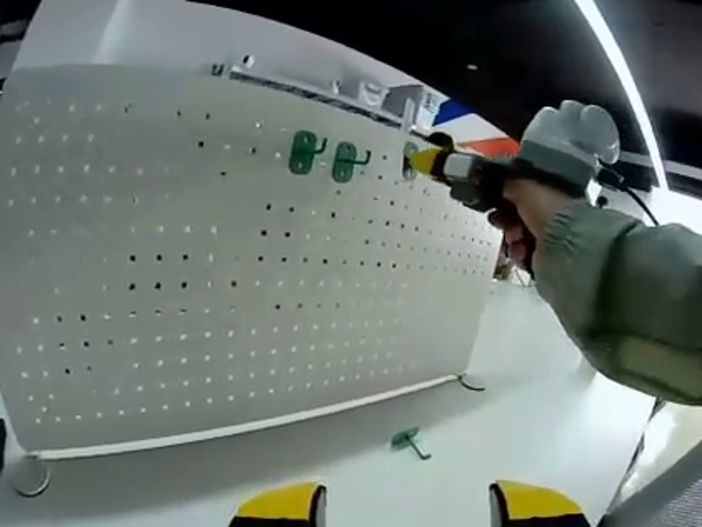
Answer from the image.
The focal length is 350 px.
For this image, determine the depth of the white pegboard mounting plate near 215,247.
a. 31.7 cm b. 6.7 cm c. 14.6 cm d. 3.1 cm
a
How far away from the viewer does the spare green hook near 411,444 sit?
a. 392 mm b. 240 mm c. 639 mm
a
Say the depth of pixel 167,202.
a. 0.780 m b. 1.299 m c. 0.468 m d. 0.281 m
d
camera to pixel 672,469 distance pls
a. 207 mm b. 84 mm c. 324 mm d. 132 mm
a
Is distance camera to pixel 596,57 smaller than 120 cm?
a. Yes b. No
b
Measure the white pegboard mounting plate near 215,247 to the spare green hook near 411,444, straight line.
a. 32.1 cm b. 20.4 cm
a
